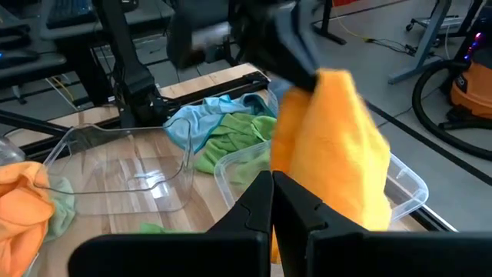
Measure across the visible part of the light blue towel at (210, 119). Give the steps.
Real size ≈ 24.7 cm
Edges: (171, 138), (260, 96)
Apparent size = √((260 - 171)² + (138 - 96)²) = 98 px
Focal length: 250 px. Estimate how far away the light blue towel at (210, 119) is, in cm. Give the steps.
Distance = focal length × real size / apparent size = 250 × 24.7 / 98 = 63.0 cm
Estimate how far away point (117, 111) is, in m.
0.727
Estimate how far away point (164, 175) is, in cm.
54.9
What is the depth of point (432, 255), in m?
0.034
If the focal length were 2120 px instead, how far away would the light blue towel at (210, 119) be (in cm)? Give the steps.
Distance = focal length × real size / apparent size = 2120 × 24.7 / 98 = 534.3 cm
